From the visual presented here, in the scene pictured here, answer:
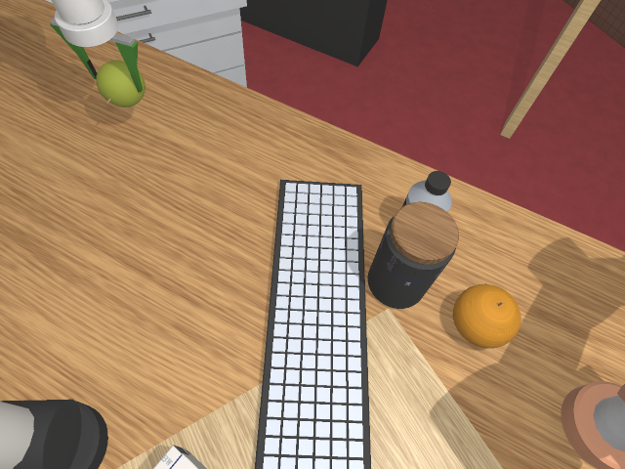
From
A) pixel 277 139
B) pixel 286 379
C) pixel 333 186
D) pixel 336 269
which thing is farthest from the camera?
pixel 277 139

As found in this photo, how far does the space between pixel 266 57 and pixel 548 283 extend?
1.777m

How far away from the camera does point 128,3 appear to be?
1277 millimetres

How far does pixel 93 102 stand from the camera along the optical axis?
749 millimetres

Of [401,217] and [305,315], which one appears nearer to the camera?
[401,217]

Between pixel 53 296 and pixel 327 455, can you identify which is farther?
pixel 53 296

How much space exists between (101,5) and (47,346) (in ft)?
1.395

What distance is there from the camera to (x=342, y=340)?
544mm

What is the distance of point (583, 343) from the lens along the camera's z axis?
1.894ft

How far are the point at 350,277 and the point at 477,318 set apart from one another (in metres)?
0.169

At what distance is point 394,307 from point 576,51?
2312mm

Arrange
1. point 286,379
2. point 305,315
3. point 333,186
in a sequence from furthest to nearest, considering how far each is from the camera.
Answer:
point 333,186 → point 305,315 → point 286,379

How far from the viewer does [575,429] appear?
495 millimetres

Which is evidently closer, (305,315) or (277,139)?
(305,315)

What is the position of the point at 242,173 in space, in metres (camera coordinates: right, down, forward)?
(-0.114, -0.099, 0.689)

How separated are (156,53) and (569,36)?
1.363 m

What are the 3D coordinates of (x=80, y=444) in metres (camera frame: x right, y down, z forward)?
(-0.247, 0.223, 0.450)

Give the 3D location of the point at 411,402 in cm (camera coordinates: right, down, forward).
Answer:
(12.3, 20.7, 52.4)

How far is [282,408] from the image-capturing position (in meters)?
0.498

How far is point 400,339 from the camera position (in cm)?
56.3

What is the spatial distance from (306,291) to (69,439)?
0.303 meters

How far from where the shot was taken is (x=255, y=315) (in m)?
0.570

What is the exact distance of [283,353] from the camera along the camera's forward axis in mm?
531
